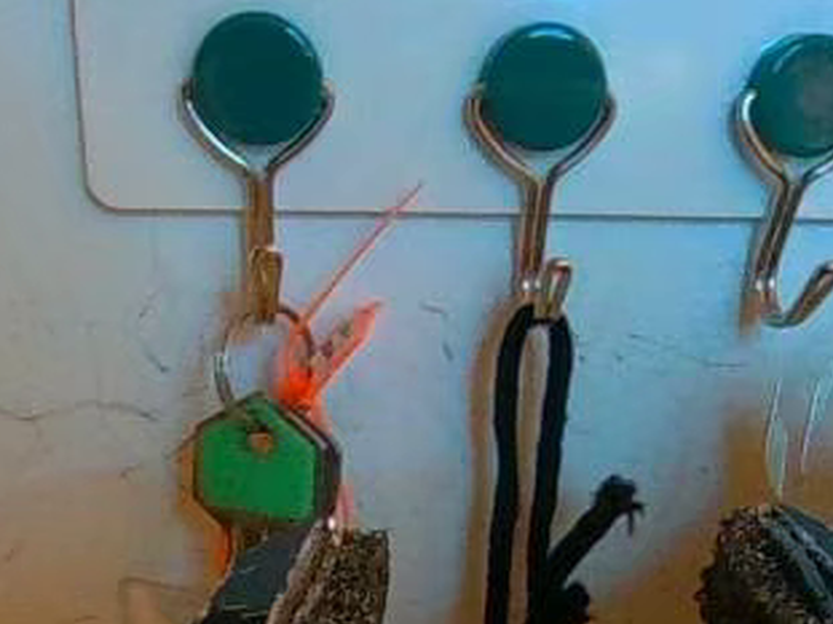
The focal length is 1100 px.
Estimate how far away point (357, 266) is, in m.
0.132
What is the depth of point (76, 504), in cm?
13.8
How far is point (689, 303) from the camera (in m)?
0.139
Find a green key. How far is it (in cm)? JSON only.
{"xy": [266, 472], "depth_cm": 12.6}
